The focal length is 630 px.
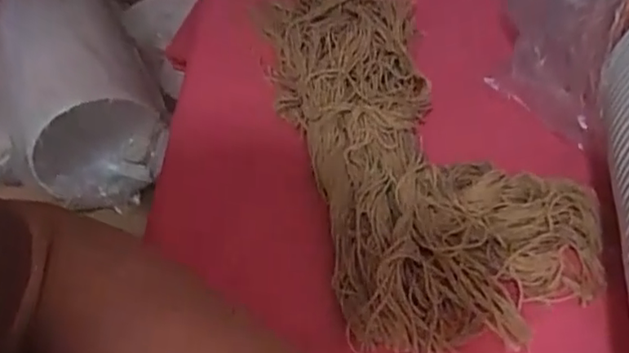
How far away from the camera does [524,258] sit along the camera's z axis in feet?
1.327

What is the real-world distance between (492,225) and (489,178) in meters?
0.033

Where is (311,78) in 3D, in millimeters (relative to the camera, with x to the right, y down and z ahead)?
(-3, -76, 486)

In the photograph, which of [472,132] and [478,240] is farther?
[472,132]

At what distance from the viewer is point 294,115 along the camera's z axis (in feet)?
1.631

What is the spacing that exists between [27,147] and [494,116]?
23.57 inches

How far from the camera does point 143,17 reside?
3.530 feet

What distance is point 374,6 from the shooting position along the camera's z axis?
1.895 feet

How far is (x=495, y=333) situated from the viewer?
389mm

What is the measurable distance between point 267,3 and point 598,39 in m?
0.294

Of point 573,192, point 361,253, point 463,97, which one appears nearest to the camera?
point 361,253

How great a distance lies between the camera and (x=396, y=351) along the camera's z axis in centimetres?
37.3

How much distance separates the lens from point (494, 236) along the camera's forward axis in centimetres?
40.8

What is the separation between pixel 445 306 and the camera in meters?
0.389

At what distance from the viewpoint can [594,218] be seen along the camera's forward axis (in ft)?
1.458

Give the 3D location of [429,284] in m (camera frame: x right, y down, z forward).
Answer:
(0.071, 0.067, 0.389)

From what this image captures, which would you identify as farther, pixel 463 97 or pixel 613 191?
pixel 463 97

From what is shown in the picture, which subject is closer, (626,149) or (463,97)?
(626,149)

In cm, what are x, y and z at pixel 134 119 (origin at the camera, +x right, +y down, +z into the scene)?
(-21.3, -6.7, 73.6)

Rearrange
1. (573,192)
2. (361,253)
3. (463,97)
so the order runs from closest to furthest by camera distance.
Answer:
(361,253), (573,192), (463,97)

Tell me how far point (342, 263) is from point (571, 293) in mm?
153

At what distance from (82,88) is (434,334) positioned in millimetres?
660

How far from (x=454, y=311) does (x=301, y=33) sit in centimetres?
27.2
